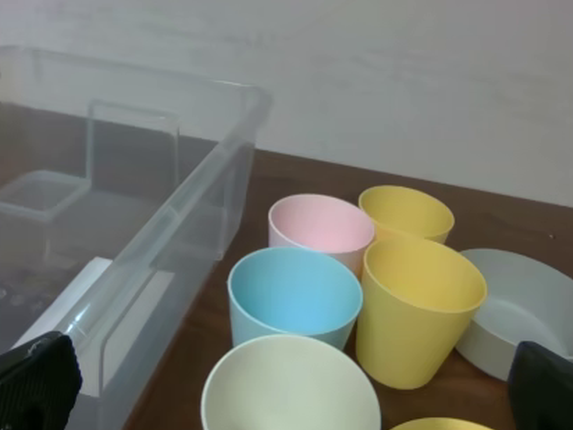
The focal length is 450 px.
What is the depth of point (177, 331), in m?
0.325
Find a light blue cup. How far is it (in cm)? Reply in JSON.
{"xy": [295, 290], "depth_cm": 29.6}
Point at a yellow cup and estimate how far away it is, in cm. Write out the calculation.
Position in the image: (422, 281)
Edges: (414, 387), (428, 242)
Apparent size = √((428 − 414)² + (387 − 242)²) = 146 px
True size ≈ 9.8 cm
Depth = focal length × true size ÷ apparent size = 450 × 9.8 ÷ 146 = 30.2 cm
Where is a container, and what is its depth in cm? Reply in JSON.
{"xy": [47, 176], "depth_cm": 47.9}
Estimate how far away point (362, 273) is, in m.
0.302
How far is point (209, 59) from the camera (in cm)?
57.9
